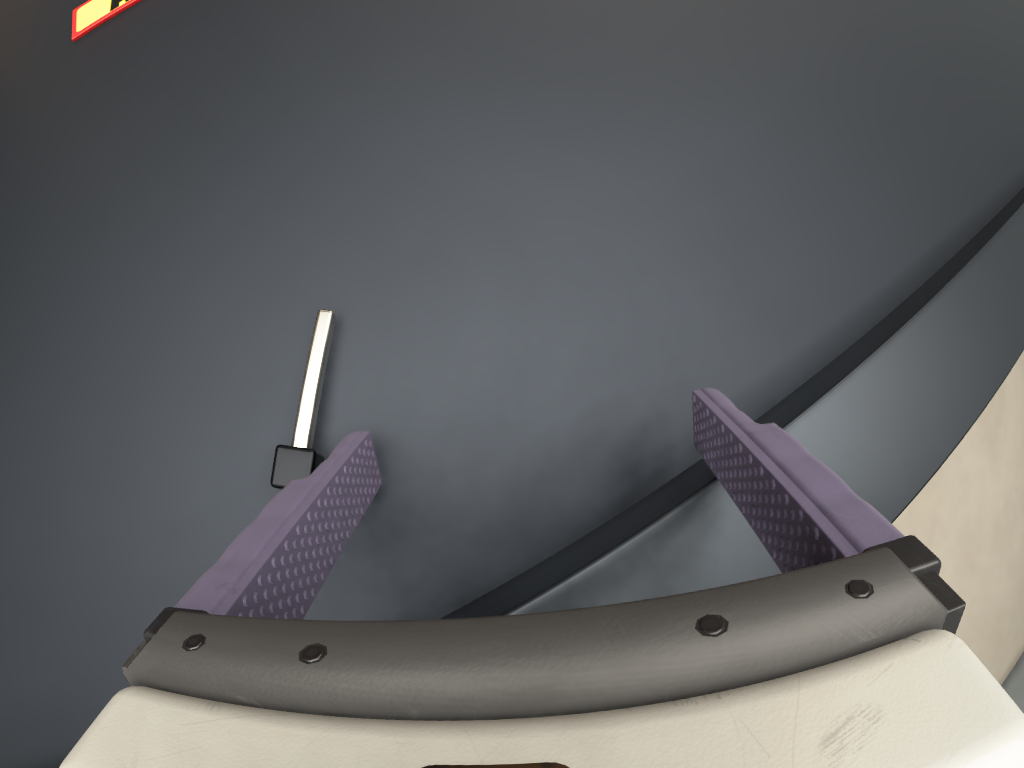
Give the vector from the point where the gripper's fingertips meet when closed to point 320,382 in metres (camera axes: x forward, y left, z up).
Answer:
(0.008, 0.090, 0.023)

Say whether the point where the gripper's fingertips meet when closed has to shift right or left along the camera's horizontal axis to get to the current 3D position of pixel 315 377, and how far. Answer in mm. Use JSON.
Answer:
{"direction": "left", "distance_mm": 92}

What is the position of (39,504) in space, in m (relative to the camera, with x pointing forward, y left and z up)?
(0.193, 0.248, -0.063)

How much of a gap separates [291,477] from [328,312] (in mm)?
74

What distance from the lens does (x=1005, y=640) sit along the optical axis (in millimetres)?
994

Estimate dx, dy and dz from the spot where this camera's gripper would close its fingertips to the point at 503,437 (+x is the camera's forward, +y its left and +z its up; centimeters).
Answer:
(2.0, 1.2, -0.1)

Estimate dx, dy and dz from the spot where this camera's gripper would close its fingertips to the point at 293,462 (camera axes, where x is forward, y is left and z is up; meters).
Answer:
(-0.009, 0.096, -0.009)

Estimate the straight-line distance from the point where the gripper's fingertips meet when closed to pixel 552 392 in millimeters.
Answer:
34

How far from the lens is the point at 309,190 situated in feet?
0.797

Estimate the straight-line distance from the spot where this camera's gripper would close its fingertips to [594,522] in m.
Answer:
0.050

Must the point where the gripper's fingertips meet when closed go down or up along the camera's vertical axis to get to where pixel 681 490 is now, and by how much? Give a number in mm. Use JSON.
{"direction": "down", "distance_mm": 20}

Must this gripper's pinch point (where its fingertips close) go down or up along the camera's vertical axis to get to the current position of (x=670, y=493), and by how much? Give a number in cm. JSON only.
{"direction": "down", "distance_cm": 2.2}

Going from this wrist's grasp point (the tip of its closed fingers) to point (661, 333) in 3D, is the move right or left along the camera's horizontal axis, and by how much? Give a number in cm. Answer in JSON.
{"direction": "right", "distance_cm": 6.3}

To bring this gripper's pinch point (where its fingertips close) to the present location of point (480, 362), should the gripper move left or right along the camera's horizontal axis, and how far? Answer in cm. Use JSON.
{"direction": "left", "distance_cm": 2.2}

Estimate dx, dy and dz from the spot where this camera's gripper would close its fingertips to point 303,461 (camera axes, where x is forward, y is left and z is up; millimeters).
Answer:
(-9, 91, -9)

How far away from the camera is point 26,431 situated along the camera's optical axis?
0.200m

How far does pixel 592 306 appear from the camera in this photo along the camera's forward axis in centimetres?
24.4

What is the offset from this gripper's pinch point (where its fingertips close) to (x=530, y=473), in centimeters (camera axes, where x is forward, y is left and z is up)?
(1.8, 0.0, -1.7)
